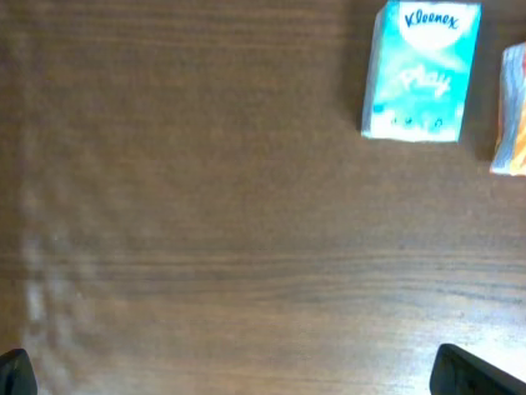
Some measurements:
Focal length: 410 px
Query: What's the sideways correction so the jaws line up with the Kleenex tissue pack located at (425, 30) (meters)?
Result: Right by 0.106 m
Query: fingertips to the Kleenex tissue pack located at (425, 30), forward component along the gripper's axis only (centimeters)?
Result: About 18.1 cm
